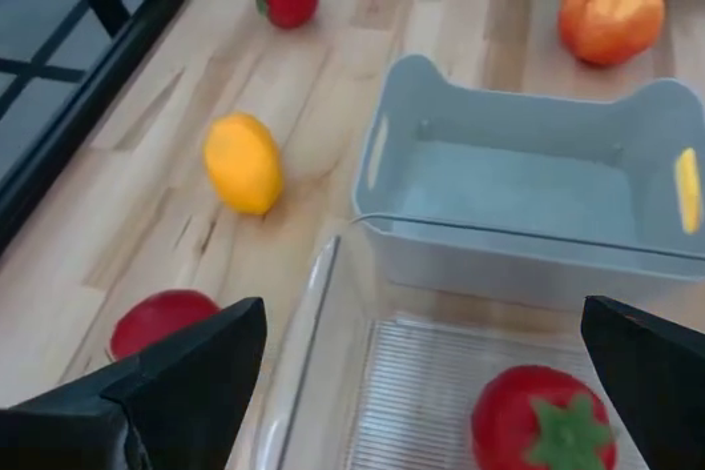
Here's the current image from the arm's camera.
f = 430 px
- the red tomato at (x=546, y=425) L/R of the fingertips: Right
- the red tomato at (x=546, y=425) vertical alignment error from the gripper axis, hand camera: 87 millimetres down
- jaw tips to the red tomato at (x=546, y=425) forward along the gripper's pointing direction: 57 millimetres
